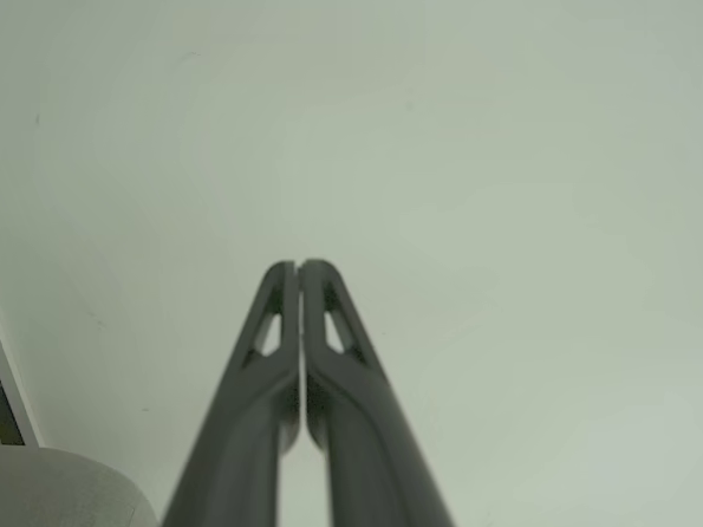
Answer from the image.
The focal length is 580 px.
**Tell me the distance from the viewpoint to pixel x=166, y=394. I need it in centimetres. No need to be exact.**
~88cm

**Tell me the distance from the viewpoint to pixel x=562, y=18. I need it in centimetres. No need to be exact.**
~60cm

**Tell me the distance from the viewpoint to pixel x=457, y=410. I need it in centimetres. No need to be exact.**
~94cm

**Tell me the distance from the viewpoint to pixel x=64, y=382. I need it in centimetres. No need to be exact.**
~86cm

**Tell me the distance from the viewpoint to pixel x=12, y=306. I need it in centimetres. No need to be exact.**
~77cm

**Tell me the distance from the viewpoint to pixel x=53, y=109. I need it in centimetres. No need to be exact.**
~61cm

**How far back from the lens is pixel x=499, y=170? I need it in centimetres. No need to be exact.**
~70cm

**I'd like to know the distance between pixel x=457, y=410 and pixel x=166, y=394. I need it in centimetres. No need to be exact.**
~45cm

